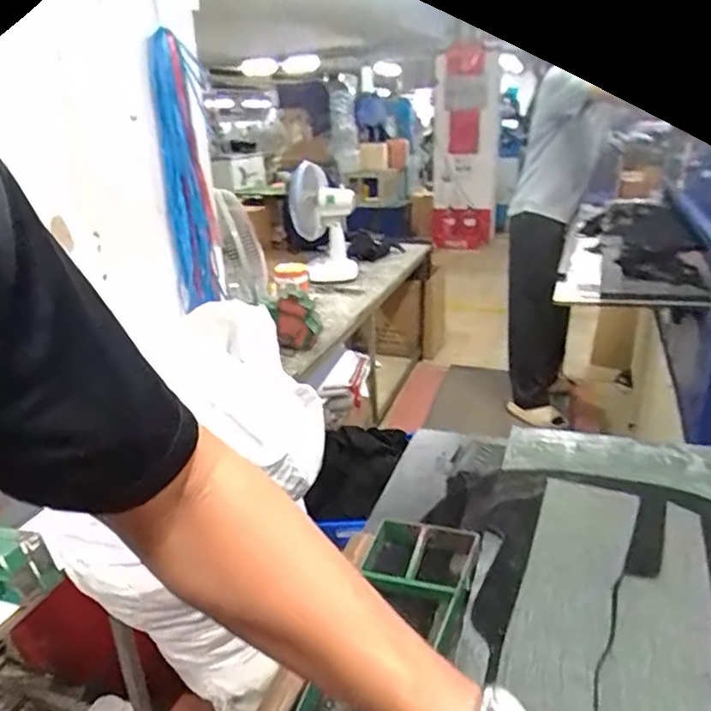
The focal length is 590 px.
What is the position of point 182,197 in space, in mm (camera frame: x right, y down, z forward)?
(-394, -361, 1355)

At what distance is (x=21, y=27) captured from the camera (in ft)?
3.25

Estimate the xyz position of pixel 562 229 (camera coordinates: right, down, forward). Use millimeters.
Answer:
(759, -463, 2175)

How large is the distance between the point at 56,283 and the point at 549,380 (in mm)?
2631

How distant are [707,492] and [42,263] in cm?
68.6

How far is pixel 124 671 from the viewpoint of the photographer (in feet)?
4.43

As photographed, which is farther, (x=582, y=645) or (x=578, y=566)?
(x=578, y=566)

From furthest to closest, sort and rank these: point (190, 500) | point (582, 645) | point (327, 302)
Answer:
point (327, 302)
point (582, 645)
point (190, 500)

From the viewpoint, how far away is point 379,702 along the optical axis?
0.34 metres

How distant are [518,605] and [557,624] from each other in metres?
0.04

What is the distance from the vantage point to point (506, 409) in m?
2.62

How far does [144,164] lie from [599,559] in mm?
1129

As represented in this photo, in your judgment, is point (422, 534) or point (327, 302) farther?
point (327, 302)

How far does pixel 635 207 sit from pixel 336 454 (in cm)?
129.3

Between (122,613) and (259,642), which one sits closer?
(259,642)

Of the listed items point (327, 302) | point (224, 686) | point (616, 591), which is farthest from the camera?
point (327, 302)

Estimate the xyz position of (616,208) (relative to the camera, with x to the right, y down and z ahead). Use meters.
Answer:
(0.930, -0.524, 2.116)

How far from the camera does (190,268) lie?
1.41 meters

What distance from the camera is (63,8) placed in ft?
3.40

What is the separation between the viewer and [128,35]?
117.1 centimetres

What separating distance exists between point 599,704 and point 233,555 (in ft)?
1.02

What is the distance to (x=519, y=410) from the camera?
256.4cm

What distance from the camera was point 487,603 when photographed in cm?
55.3
